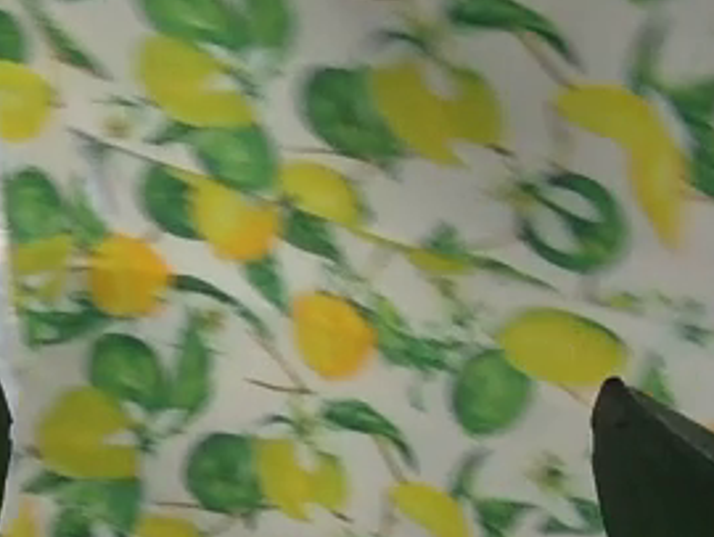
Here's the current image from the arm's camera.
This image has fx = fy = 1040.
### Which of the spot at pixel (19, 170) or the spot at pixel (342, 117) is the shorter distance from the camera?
The spot at pixel (342, 117) is nearer the lens.

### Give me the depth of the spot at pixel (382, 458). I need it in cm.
Approximately 23.4cm.

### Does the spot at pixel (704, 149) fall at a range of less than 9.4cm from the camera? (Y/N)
N

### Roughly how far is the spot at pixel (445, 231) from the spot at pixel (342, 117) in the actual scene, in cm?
Estimated: 3.0cm.

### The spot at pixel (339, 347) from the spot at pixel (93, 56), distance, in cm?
It comes to 8.1cm.

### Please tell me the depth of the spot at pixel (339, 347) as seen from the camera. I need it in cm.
About 22.9cm from the camera.

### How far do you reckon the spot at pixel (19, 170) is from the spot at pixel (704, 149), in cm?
Looks like 15.7cm.

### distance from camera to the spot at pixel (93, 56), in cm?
Around 20.9cm.

